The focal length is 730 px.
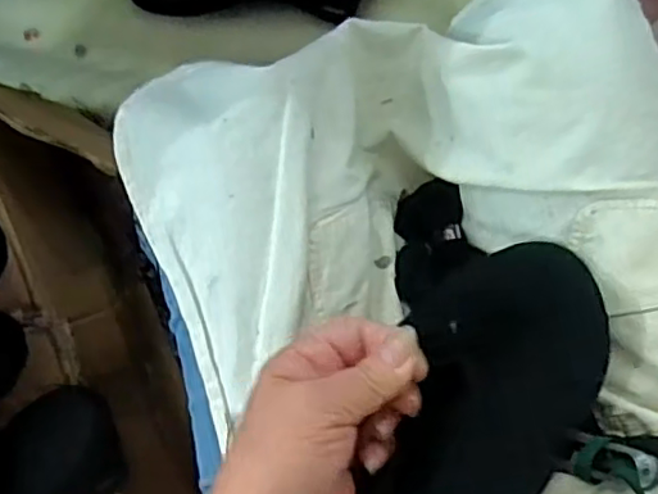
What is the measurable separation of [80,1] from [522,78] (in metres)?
0.602

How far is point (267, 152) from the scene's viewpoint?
37.2 centimetres

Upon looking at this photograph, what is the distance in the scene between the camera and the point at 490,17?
395 millimetres

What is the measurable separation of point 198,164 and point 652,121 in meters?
0.231

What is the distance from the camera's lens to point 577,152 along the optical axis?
0.358m

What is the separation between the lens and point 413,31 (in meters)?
0.451

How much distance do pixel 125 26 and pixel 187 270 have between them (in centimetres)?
51.0

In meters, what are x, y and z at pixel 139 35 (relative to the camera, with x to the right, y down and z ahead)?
(-0.202, -0.225, 0.794)

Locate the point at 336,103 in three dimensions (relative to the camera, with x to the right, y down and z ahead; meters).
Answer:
(0.004, -0.080, 0.407)

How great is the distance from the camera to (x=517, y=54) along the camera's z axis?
1.199ft

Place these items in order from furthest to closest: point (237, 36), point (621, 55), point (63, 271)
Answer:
point (237, 36), point (63, 271), point (621, 55)

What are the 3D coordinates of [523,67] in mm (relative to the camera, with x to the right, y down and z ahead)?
(98, -90, 365)

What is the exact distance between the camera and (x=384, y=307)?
39.4 centimetres

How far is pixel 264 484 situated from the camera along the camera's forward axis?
29.3 cm

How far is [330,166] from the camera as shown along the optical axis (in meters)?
0.389

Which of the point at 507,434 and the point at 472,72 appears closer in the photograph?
the point at 507,434

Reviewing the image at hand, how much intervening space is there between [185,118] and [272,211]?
0.066 meters

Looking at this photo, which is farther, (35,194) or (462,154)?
(35,194)

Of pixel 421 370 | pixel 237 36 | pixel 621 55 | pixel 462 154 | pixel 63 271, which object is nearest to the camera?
pixel 421 370

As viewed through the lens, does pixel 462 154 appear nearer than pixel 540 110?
No

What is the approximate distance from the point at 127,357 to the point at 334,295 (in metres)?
0.336

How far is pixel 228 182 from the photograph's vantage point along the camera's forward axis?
37.0 cm

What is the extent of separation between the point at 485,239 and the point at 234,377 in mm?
159
